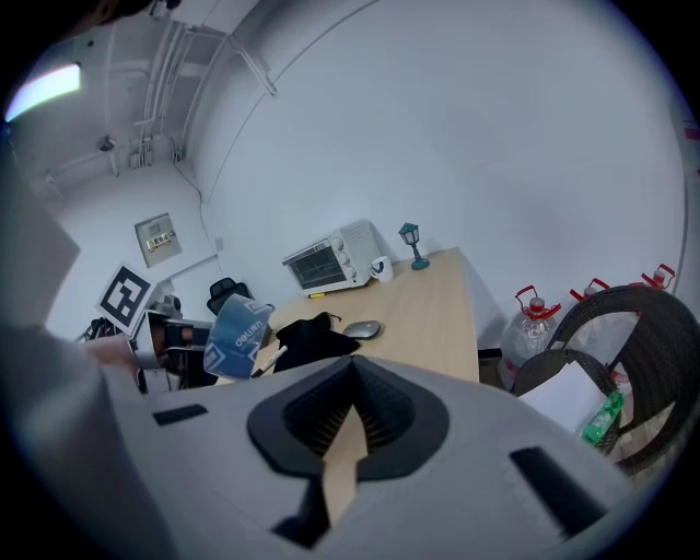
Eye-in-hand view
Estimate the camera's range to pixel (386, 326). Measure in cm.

40.3cm

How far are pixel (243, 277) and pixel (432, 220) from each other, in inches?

82.1in

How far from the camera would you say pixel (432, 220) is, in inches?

26.4in

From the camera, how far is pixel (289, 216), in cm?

106.1cm

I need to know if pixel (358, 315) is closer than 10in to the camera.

no

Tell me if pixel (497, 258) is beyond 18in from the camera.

yes

